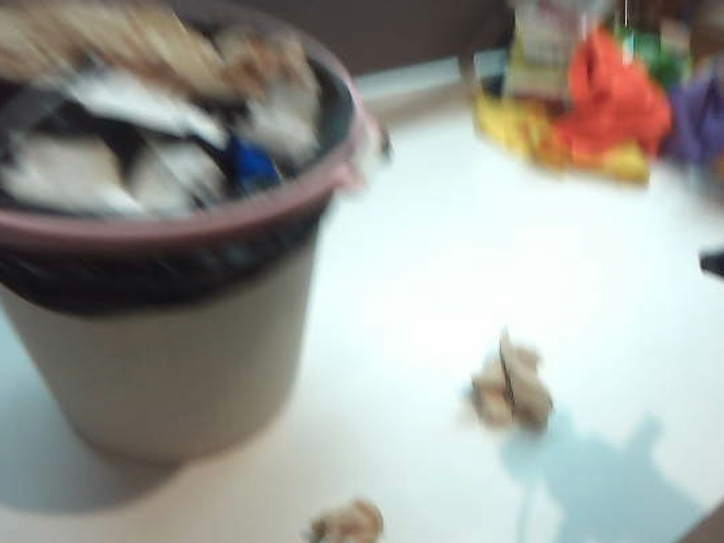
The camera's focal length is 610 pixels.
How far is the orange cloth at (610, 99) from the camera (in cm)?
88.6
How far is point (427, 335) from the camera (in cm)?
59.1
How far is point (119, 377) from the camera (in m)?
0.36
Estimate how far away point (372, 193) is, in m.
0.74
